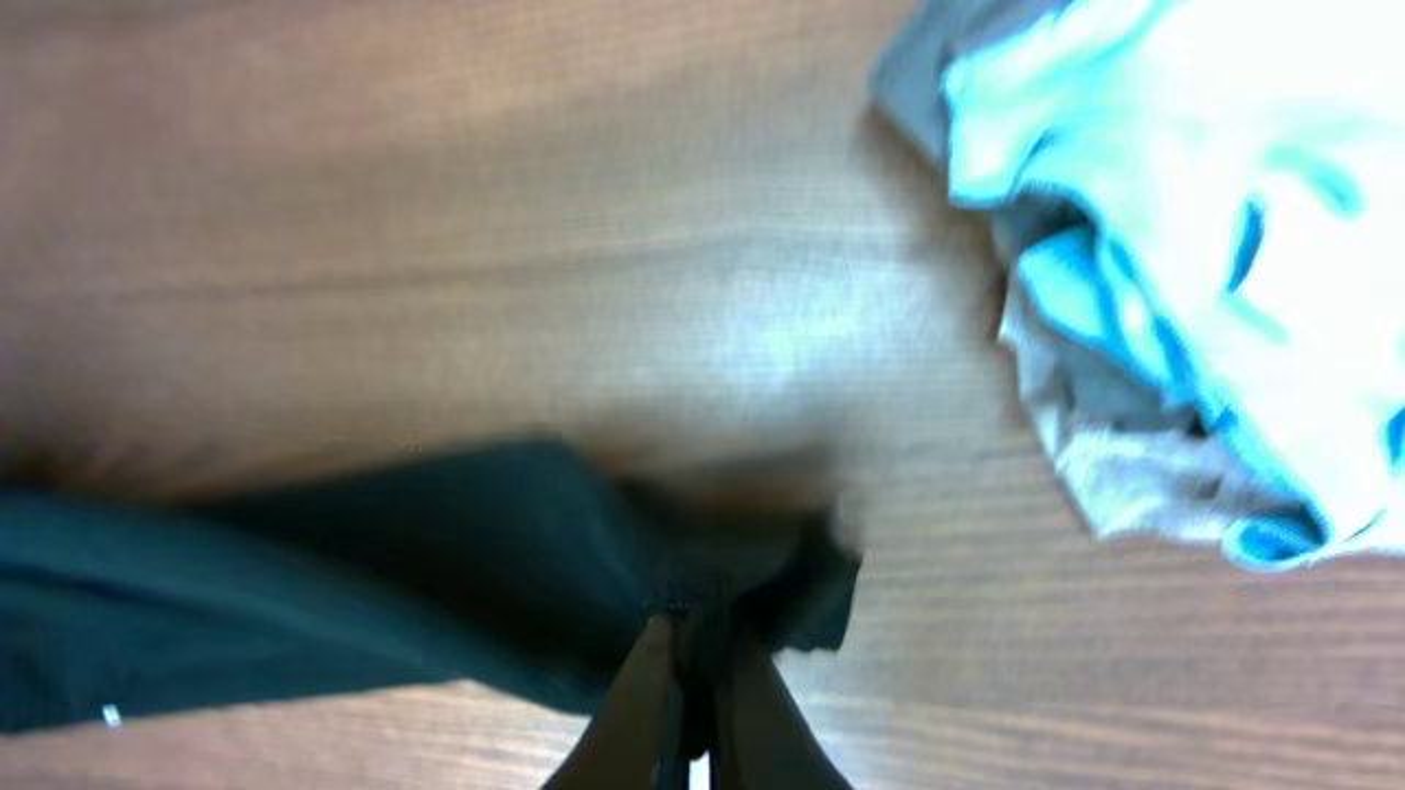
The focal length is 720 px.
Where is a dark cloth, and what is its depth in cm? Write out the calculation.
Position in the image: (479, 567)
Endpoints: (421, 460), (429, 680)
Size in pixels = sqrt((429 - 421)^2 + (680 - 460)^2) = 220 px
Actual size: about 11.3 cm
Distance from the camera = focal length * actual size / size in pixels = 720 * 11.3 / 220 = 37.0 cm
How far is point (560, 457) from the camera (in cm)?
35.7
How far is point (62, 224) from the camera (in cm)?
41.8
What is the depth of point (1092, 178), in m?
0.20
